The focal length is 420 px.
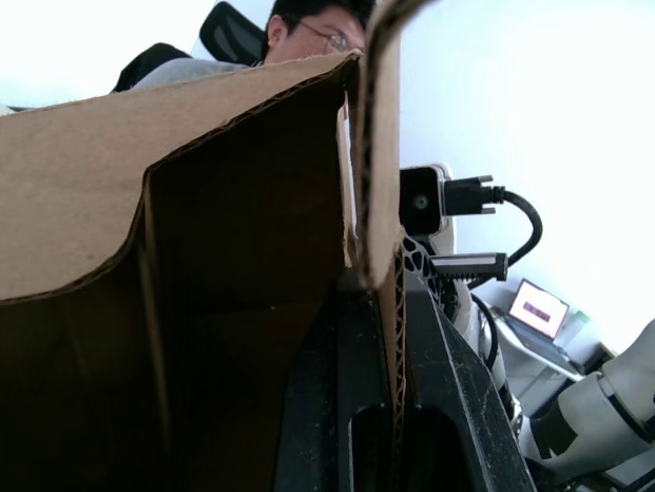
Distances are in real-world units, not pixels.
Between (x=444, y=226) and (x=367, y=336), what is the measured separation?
18.9 centimetres

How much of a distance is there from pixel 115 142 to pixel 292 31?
87.3 centimetres

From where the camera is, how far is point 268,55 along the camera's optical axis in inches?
34.77

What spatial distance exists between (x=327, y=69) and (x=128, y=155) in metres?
0.04

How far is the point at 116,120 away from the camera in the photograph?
0.07 meters

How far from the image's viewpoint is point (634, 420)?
298 mm

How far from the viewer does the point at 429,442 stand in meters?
0.06

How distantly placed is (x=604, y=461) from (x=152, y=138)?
1.296ft

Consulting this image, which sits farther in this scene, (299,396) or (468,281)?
(468,281)

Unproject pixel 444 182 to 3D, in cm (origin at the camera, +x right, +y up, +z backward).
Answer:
(6.8, 3.7, -24.2)

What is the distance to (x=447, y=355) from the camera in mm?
66

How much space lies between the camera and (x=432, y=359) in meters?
0.07

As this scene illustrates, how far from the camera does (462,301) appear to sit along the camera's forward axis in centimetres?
23.3

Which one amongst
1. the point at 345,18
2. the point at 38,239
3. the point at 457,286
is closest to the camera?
the point at 38,239

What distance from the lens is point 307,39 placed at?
32.22 inches

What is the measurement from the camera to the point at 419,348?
67 millimetres

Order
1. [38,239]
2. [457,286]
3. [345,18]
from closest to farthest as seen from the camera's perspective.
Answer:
[38,239], [457,286], [345,18]

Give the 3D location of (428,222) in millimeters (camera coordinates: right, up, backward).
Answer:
(59, 14, -243)

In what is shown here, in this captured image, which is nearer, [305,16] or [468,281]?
[468,281]

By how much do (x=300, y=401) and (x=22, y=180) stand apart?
0.186ft

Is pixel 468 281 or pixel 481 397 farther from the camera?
pixel 468 281

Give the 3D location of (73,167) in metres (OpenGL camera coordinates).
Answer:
(-0.041, 0.013, -0.067)
